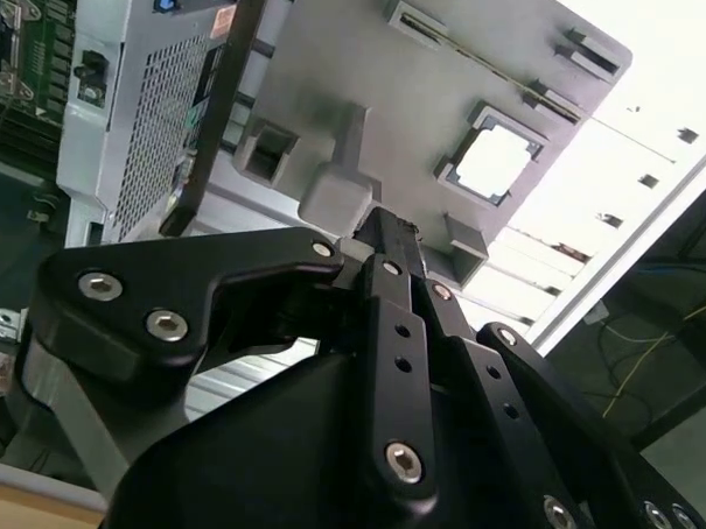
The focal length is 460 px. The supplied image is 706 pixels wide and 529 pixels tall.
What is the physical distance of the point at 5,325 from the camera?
0.24 m

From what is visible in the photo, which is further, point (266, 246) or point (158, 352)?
point (266, 246)

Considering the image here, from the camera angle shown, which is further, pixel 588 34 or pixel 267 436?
pixel 588 34

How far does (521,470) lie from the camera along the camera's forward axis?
6.9 centimetres

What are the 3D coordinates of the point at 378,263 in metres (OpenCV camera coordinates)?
(0.007, 0.000, 0.119)

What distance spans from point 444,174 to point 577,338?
4.448ft

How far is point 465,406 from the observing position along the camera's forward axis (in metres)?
0.09

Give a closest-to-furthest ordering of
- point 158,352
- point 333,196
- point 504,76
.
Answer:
point 158,352 < point 333,196 < point 504,76

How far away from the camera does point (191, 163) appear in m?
0.34

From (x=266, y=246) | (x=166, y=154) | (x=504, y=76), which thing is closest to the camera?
(x=266, y=246)

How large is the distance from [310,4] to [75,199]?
19.2 centimetres

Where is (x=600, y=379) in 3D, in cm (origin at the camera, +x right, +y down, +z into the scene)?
(85.5, 39.7, 158.4)

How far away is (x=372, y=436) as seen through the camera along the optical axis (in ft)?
0.21

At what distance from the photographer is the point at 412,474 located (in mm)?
62

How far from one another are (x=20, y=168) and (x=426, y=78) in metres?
0.32

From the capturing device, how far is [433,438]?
0.228 feet

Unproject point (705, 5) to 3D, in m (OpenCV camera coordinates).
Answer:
(0.227, -0.167, 0.291)

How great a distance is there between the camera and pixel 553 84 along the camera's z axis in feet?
1.03

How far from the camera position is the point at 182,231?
34.9 cm

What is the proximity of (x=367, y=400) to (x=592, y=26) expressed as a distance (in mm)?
324

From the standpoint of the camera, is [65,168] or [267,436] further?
[65,168]

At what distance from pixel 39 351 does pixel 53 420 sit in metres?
0.01

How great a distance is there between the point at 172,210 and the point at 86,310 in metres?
0.31
